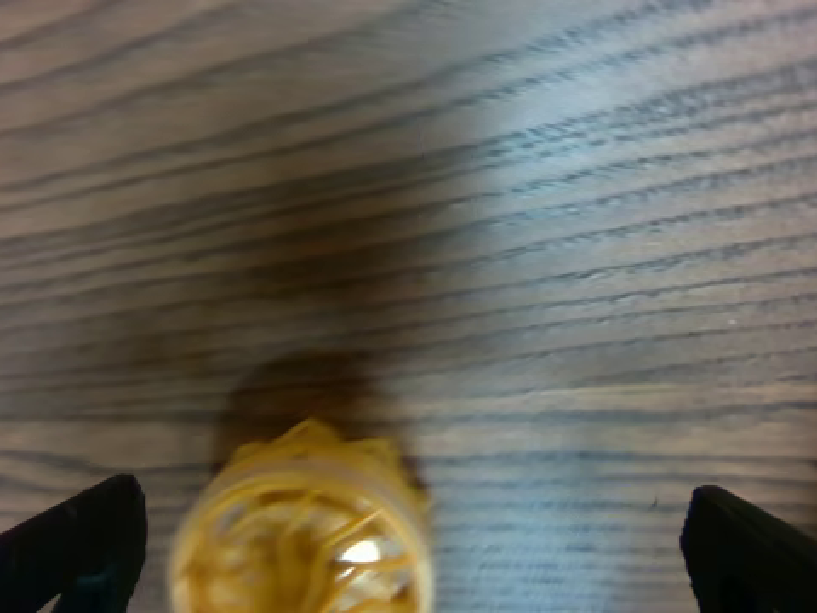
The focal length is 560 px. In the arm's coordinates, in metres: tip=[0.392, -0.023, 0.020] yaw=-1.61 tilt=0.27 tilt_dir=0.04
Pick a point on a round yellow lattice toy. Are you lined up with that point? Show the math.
Round yellow lattice toy: at (302, 538)
Spot straight below the gripper: (417, 436)
Error right in the picture ≈ -0.021 m
Error up in the picture ≈ -0.009 m
Picture right, in the arm's axes = (cos(yaw), sin(yaw)) = (cos(-1.61), sin(-1.61)) = (-0.039, -0.999)
Picture up, in the arm's axes = (-sin(yaw), cos(yaw)) = (0.999, -0.039)
Move = error right · picture right + error up · picture up = -0.021 · (-0.039, -0.999) + (-0.009) · (0.999, -0.039) = (-0.008, 0.021) m
Goal = tip + move = (0.392, -0.023) + (-0.008, 0.021) = (0.384, -0.002) m
Distance to move = √((-0.008)² + 0.021²) = 0.022 m
Lined up (within 0.02 m)? 0.022 ≥ 0.02, so no
